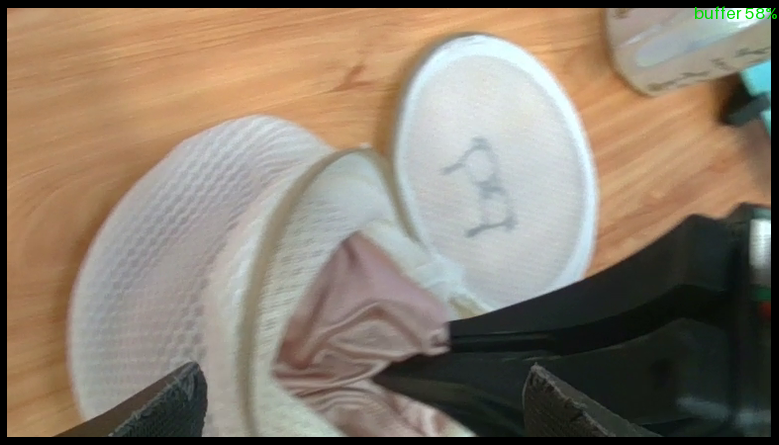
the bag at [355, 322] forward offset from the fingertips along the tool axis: 0.047 metres
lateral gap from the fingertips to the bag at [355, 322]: Left: 0.003 metres
